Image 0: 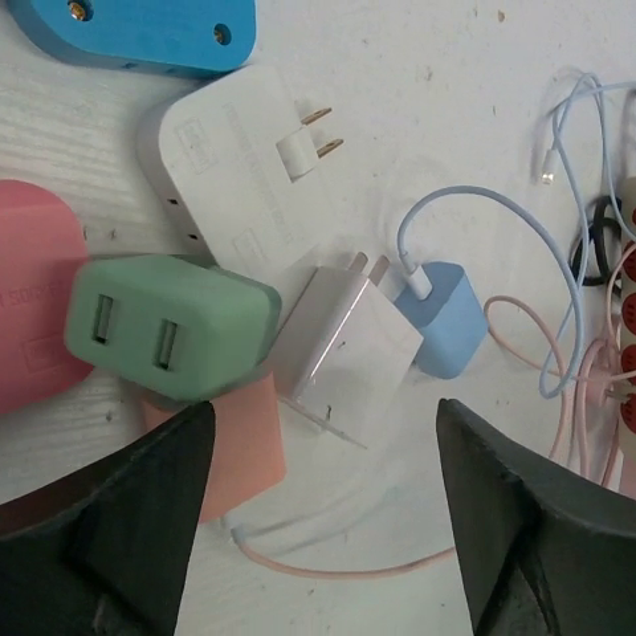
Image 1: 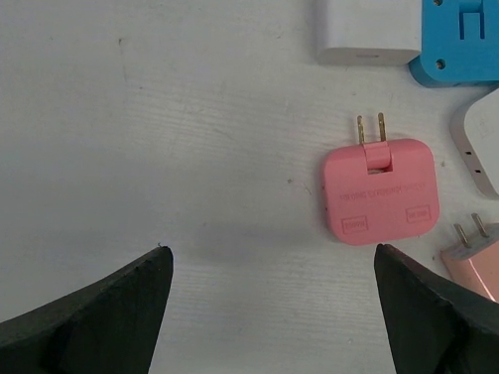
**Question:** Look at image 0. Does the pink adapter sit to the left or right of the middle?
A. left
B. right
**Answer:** A. left

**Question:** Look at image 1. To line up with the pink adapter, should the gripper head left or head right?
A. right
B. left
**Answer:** A. right

